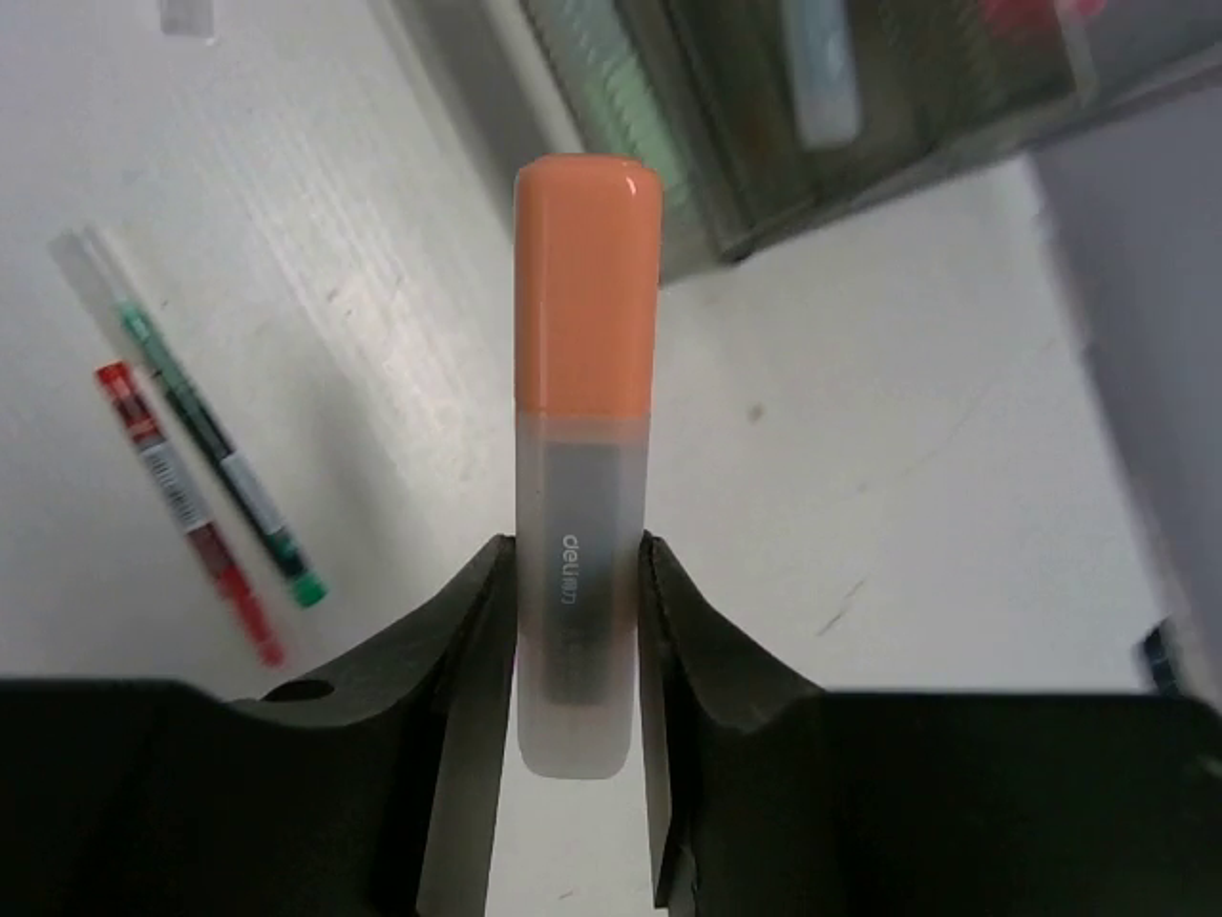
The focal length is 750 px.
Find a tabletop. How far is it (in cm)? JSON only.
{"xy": [346, 232], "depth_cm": 26.9}
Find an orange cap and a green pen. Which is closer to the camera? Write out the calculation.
Orange cap: pixel (587, 297), depth ≈ 12.1 cm
Green pen: pixel (201, 430), depth ≈ 24.8 cm
Comparison: 12.1 < 24.8
Closer to the camera: orange cap
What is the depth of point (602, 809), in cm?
32.0
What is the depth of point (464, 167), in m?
0.29
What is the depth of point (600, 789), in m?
0.32
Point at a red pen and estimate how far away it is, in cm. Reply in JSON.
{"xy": [182, 507], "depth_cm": 24.7}
